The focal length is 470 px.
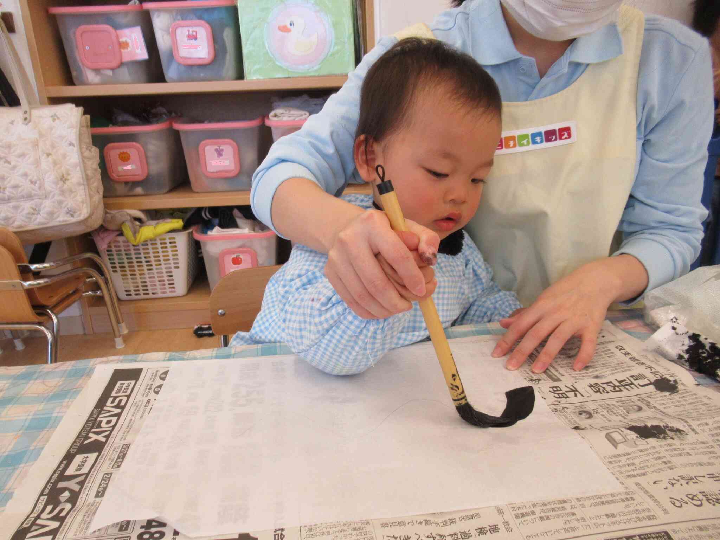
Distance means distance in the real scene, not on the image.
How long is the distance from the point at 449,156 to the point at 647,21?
41 centimetres

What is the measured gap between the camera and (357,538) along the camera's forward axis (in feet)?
1.18

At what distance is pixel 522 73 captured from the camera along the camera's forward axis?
728 millimetres

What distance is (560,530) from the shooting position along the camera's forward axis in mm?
364

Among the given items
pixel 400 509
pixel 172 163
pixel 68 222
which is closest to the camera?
pixel 400 509

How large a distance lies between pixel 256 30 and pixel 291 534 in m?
1.55

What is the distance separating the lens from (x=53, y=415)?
0.51 m

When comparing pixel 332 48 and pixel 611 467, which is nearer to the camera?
pixel 611 467

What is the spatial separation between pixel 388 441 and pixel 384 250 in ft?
0.63

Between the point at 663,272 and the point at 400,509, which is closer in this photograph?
the point at 400,509

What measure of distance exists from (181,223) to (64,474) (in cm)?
141

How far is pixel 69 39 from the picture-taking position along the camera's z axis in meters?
1.59

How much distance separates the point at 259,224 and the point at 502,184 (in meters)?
1.22

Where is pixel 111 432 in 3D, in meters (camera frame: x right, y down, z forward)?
(-0.25, 0.16, 0.48)

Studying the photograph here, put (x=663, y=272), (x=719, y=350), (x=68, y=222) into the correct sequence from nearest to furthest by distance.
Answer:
(x=719, y=350)
(x=663, y=272)
(x=68, y=222)

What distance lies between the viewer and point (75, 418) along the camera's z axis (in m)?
0.50

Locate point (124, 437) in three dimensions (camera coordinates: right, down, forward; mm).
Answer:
(-234, 166, 472)

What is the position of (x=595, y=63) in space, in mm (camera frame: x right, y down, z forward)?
(349, -305, 703)

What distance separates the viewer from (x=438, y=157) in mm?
593

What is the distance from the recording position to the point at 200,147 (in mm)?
1690

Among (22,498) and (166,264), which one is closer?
(22,498)

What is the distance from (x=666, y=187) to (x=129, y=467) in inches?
31.6

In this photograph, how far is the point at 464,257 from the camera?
2.60 feet
